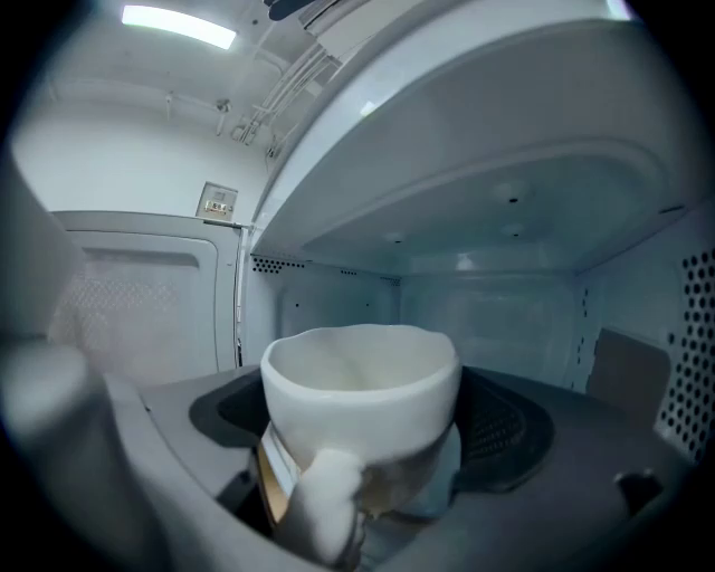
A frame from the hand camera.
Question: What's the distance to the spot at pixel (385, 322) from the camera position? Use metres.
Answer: 0.317m.

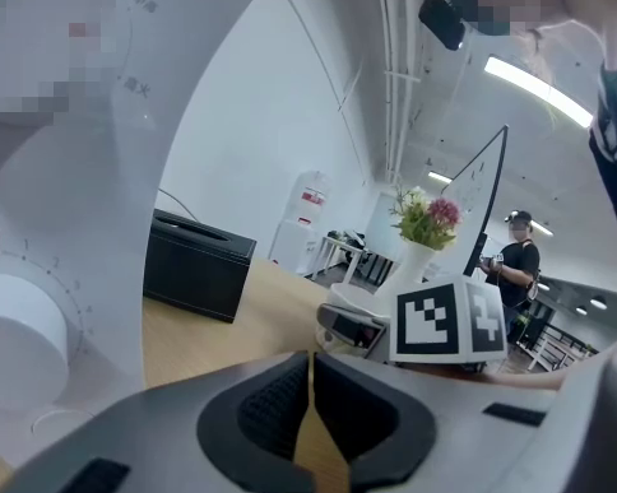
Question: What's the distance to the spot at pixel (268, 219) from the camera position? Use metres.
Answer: 1.528m.

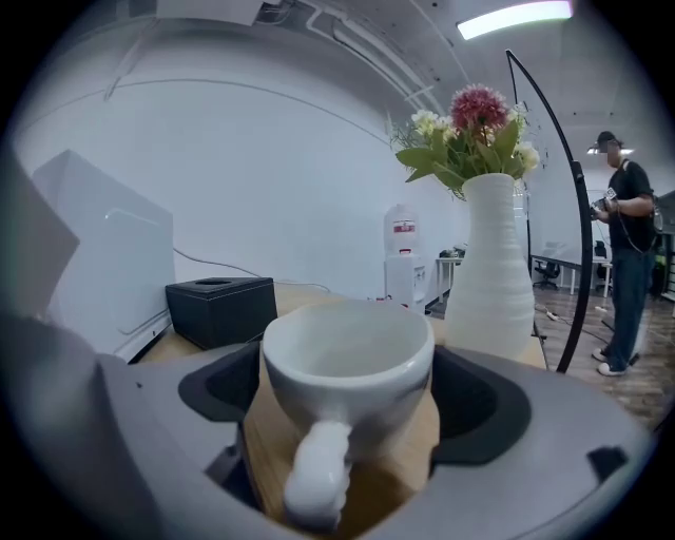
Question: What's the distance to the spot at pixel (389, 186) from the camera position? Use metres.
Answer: 1.578m.

